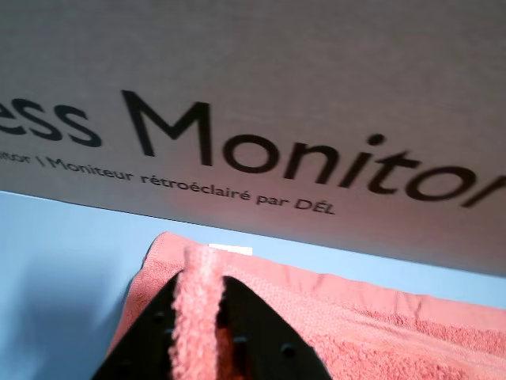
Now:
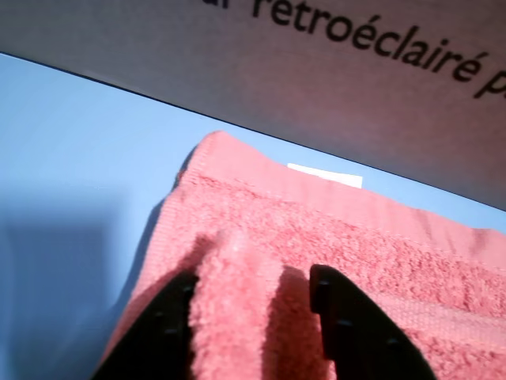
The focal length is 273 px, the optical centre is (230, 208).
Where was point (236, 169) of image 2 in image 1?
[176, 254]
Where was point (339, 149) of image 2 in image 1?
[238, 230]
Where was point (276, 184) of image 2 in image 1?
[200, 259]
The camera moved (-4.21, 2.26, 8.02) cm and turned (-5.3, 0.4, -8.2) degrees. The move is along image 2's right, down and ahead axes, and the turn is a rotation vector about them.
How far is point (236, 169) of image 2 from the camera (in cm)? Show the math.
Match in image 1: (176, 254)
Lens distortion: small
Corrected for the turn = (176, 254) rotated by (5.3, -0.4, 8.2) degrees = (170, 220)
Disparity in x = 170 - 236 = -66 px
Pixels from centre = 170 - 230 = -60 px
Depth = (focal length * move right - pixels from centre * move ahead) / disparity = (273 * (-4.21) - (-60) * 8.02) / (-66) = (-1149.33 - (-481.2)) / (-66) = -668.13 / (-66) = 10.1 cm
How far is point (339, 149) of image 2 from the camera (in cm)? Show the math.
Match in image 1: (238, 230)
Lens distortion: small
Corrected for the turn = (238, 230) rotated by (5.3, -0.4, 8.2) degrees = (235, 206)
Disparity in x = 235 - 339 = -104 px
Pixels from centre = 235 - 230 = 5 px
Depth = (focal length * move right - pixels from centre * move ahead) / disparity = (273 * (-4.21) - 5 * 8.02) / (-104) = (-1149.33 - 40.1) / (-104) = -1189.43 / (-104) = 11.4 cm
